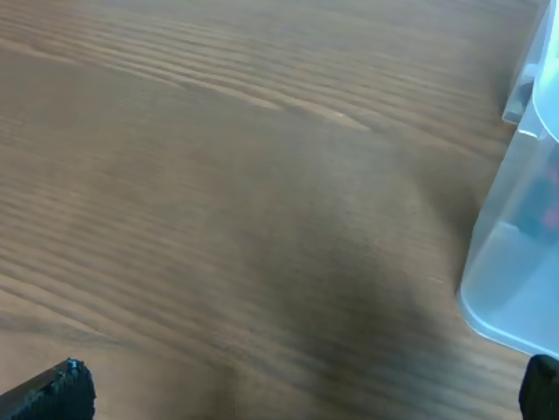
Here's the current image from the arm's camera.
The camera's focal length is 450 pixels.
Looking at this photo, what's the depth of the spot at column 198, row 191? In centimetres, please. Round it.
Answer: 27 cm
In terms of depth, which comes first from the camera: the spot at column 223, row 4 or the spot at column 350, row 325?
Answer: the spot at column 350, row 325
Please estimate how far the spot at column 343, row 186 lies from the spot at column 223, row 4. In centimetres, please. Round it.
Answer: 23 cm
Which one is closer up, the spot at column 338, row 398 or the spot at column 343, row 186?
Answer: the spot at column 338, row 398
